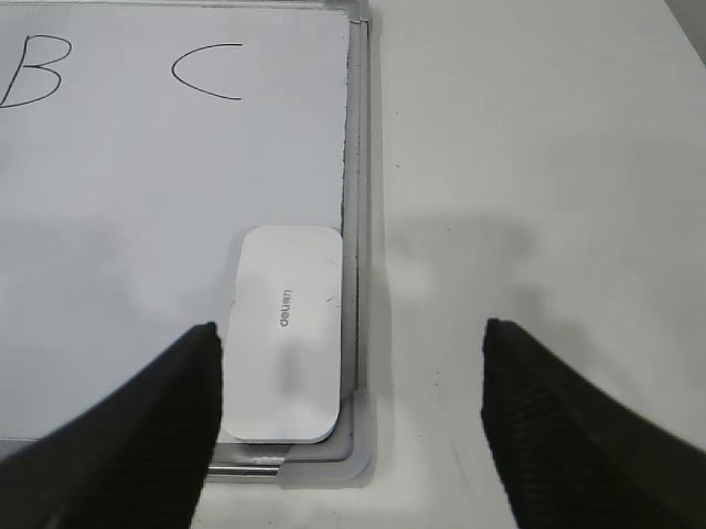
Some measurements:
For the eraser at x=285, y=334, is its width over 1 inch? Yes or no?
Yes.
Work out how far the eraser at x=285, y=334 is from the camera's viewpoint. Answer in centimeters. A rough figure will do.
29 centimeters.
